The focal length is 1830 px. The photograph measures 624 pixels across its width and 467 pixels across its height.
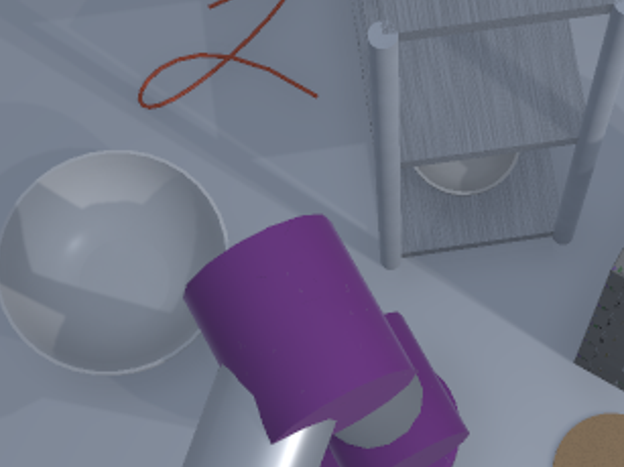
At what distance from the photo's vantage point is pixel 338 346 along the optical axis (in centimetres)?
104.8

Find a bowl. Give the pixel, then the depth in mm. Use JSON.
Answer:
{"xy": [106, 260], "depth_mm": 1606}

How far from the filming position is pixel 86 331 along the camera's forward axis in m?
1.585

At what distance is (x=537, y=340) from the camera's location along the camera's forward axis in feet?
5.153

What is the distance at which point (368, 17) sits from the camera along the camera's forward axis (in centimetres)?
138.1

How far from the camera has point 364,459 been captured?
54.26 inches

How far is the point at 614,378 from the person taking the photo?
1532mm

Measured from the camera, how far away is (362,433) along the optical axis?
1288 mm
